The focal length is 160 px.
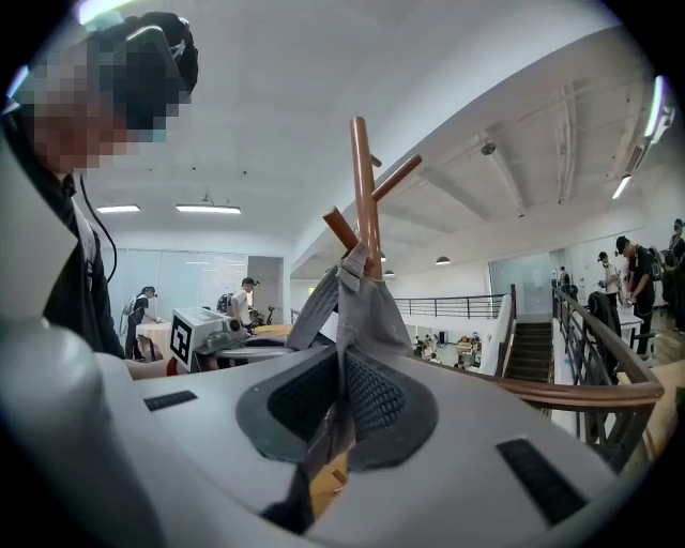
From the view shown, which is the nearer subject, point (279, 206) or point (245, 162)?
point (245, 162)

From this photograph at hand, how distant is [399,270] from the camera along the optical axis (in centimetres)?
645.4

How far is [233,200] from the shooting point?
2859 millimetres

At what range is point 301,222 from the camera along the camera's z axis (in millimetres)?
2879

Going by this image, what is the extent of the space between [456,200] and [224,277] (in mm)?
5267

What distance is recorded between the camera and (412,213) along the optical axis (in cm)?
365.6

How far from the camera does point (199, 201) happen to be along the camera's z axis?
2.624 meters

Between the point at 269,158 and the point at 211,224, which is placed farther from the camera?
the point at 211,224

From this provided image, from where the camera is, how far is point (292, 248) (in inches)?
137.72

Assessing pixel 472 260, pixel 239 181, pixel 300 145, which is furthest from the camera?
pixel 472 260

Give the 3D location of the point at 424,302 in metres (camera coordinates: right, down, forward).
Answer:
(3.096, 1.161, 5.709)

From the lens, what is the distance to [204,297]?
2.616 meters

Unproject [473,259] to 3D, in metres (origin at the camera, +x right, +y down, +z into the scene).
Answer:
(3.851, -0.359, 4.007)

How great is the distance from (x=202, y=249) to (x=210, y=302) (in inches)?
42.36

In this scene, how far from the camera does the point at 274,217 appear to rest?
338.2cm

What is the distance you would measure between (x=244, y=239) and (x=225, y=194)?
1.006m

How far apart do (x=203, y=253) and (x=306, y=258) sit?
7.154 feet
